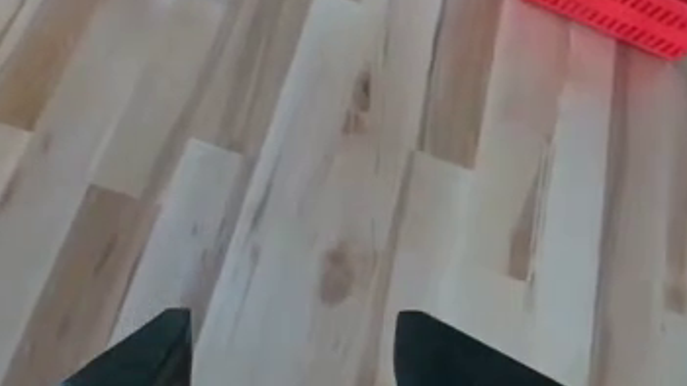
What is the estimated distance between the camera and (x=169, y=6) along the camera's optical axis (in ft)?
1.379

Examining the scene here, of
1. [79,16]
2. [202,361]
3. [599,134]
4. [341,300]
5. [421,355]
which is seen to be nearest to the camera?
[421,355]

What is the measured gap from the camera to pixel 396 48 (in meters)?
0.454

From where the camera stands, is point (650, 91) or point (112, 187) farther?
point (650, 91)

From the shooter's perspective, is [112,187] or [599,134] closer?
[112,187]

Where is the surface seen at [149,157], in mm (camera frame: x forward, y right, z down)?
(372, -117, -21)

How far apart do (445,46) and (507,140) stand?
0.264 feet

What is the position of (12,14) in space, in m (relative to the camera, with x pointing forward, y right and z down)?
(0.388, -0.213, -0.116)

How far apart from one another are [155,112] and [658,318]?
1.099 feet

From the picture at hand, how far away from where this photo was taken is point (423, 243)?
0.395m

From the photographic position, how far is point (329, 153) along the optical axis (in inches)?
15.92

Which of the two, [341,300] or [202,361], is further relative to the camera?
[341,300]

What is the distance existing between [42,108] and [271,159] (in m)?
0.143

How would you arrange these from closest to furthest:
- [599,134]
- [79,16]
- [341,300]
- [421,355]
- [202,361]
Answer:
[421,355], [202,361], [341,300], [79,16], [599,134]

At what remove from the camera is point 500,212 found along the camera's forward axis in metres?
0.419

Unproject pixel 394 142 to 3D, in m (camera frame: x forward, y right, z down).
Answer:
(0.421, 0.031, -0.032)

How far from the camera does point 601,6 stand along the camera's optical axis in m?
0.488

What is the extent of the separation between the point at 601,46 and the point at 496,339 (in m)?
0.249

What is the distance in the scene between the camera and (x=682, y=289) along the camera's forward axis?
43.0 cm

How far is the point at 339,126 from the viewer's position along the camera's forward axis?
1.361 ft

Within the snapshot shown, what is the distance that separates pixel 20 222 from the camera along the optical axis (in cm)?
33.4

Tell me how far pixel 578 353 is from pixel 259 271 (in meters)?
0.195

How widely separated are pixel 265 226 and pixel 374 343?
9.2cm
